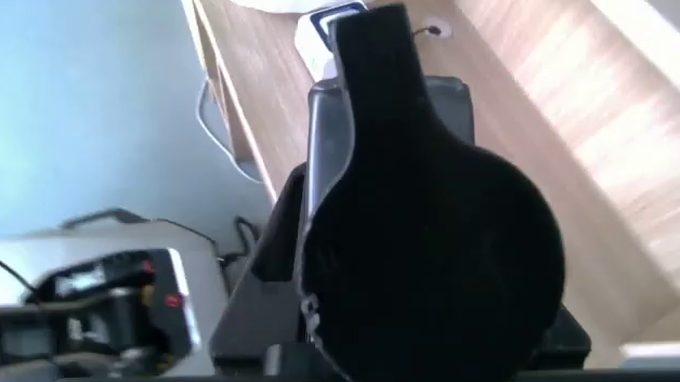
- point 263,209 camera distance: 115 cm
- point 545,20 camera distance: 52 cm
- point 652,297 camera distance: 46 cm
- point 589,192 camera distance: 52 cm
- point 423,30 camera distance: 63 cm
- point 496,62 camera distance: 60 cm
